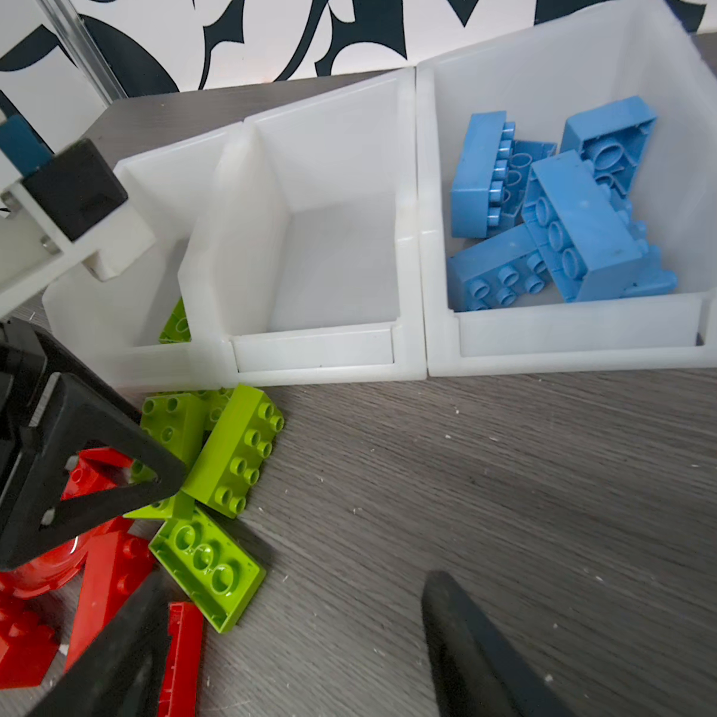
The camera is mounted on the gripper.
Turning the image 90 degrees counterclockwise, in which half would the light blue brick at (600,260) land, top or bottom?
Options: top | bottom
top

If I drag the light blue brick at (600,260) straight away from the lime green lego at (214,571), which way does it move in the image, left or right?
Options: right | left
right

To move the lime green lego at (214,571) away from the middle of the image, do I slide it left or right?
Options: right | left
left

